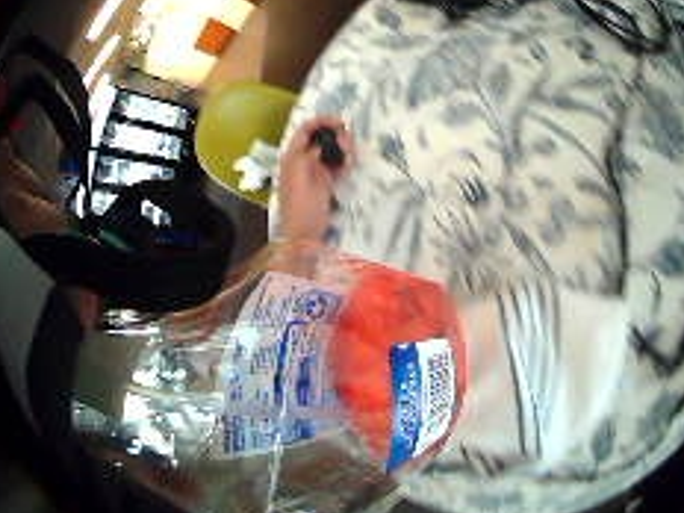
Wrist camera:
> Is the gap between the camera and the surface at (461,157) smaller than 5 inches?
No.
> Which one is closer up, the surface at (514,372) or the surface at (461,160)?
The surface at (514,372).
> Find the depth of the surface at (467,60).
6.5 inches.
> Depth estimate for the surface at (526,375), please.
5.4 inches.
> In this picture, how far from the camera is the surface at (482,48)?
5.9 inches.
